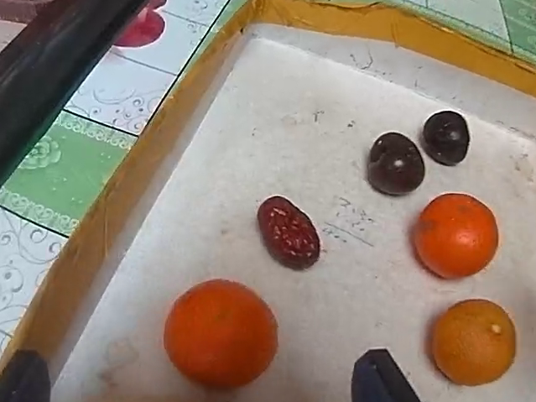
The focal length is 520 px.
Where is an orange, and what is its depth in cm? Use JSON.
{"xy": [217, 326], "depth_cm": 15.0}
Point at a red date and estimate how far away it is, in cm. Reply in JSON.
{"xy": [288, 231], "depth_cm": 18.6}
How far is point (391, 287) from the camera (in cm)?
19.2
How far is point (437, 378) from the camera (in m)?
0.171
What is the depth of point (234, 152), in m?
0.224
